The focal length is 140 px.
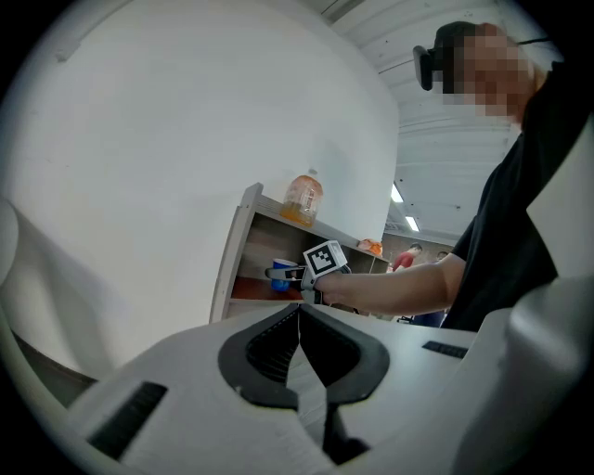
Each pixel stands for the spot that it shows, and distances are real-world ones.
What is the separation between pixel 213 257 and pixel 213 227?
87 millimetres

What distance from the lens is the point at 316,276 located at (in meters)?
0.299

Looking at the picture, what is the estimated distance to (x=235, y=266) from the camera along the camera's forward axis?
281 millimetres

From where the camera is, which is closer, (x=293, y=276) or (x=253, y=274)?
(x=293, y=276)

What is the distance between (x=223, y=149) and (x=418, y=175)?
2.938 m

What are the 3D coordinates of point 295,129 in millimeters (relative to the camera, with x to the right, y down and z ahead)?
(-6, -387, 438)

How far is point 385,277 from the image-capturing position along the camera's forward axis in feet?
0.821

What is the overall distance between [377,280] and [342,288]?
0.240ft

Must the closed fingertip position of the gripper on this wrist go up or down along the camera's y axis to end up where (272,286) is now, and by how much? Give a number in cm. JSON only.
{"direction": "down", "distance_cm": 9.0}

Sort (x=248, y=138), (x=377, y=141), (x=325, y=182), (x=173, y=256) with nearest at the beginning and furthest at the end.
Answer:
(x=173, y=256), (x=248, y=138), (x=325, y=182), (x=377, y=141)

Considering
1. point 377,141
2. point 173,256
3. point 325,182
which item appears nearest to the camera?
point 173,256

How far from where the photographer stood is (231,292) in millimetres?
309

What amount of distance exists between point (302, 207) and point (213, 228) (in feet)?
0.849

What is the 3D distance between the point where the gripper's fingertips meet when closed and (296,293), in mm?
364

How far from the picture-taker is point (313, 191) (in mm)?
413

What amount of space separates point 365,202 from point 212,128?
0.782m

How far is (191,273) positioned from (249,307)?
225 mm

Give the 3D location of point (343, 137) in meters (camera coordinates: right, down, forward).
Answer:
(0.225, -0.473, 0.577)

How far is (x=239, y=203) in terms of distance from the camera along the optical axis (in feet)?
1.275

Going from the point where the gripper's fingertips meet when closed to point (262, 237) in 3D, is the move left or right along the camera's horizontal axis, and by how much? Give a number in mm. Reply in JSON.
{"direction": "left", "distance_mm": 122}

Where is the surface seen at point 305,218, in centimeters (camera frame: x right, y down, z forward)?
(2.5, -5.1, 41.2)

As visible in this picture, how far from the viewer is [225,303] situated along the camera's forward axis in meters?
0.280

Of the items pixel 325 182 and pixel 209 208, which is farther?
pixel 325 182

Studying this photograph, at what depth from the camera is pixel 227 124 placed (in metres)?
0.319

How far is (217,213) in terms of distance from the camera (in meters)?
0.359

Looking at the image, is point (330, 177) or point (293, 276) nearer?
point (293, 276)

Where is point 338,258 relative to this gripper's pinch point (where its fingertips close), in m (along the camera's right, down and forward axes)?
(0.082, -0.003, 0.189)
